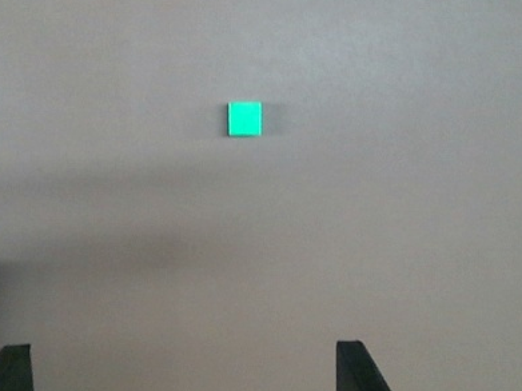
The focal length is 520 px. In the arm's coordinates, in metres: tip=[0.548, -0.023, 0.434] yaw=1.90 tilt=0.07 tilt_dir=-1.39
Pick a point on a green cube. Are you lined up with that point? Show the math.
Green cube: pixel (244, 114)
Going straight down, the gripper lands at: (231, 175)
Offset right in the image ≈ 0.015 m
Offset up in the image ≈ 0.070 m
Image right, in the arm's axes = (cos(yaw), sin(yaw)) = (cos(1.90), sin(1.90)) = (-0.323, 0.946)
Image up, in the arm's axes = (-sin(yaw), cos(yaw)) = (-0.946, -0.323)
Move = offset right × image right + offset up × image up = 0.015 × (-0.323, 0.946) + 0.070 × (-0.946, -0.323) = (-0.071, -0.008) m
New position = tip + move = (0.548, -0.023) + (-0.071, -0.008) = (0.477, -0.031) m
Length of the move = √((-0.071)² + (-0.008)²) = 0.071 m
Lined up (within 0.02 m)? 0.071 ≥ 0.02, so no
